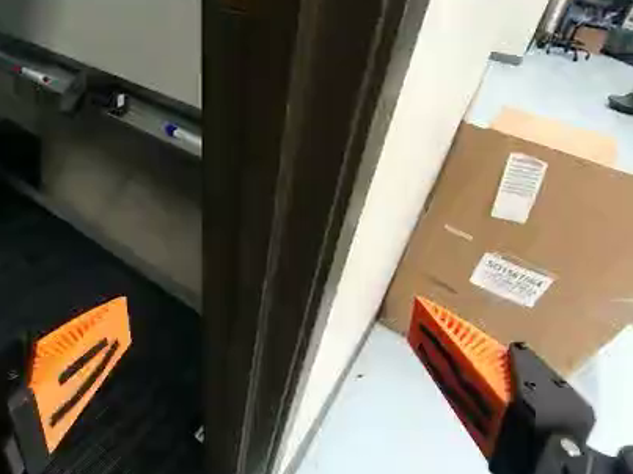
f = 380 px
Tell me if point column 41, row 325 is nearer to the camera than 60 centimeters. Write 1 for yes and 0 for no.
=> 0
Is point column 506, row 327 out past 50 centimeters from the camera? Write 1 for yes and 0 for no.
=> 1
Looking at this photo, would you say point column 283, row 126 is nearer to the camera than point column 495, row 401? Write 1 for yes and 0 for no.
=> 0
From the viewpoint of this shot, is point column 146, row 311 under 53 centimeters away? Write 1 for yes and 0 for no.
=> 0
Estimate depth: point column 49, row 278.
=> The depth is 120.5 centimeters.
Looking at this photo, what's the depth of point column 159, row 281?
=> Its depth is about 128.2 centimeters.
